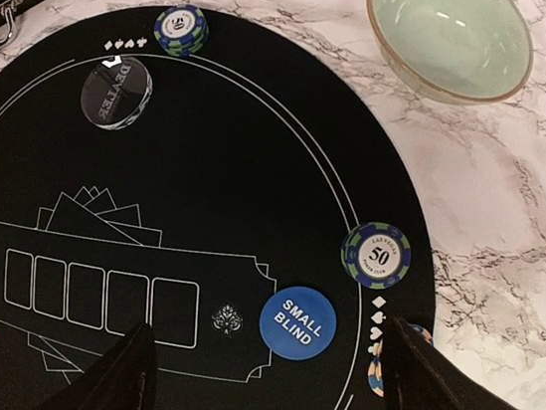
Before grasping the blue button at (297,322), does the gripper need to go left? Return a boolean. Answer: False
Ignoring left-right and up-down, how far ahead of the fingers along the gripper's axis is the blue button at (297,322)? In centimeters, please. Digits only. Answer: 7.7
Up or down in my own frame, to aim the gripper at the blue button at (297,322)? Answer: down
